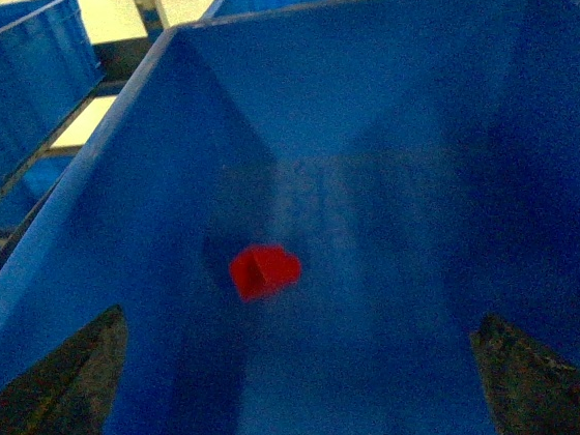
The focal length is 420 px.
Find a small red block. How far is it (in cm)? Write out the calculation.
Pixel: (265, 269)
Endpoints: (233, 284), (292, 254)
Size in pixels = √((292 - 233)² + (284 - 254)²) = 66 px
True size ≈ 6.1 cm
Depth = focal length × true size / size in pixels = 420 × 6.1 / 66 = 38.8 cm
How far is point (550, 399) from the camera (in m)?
0.076
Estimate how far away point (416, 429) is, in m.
0.271
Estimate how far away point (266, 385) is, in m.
0.311
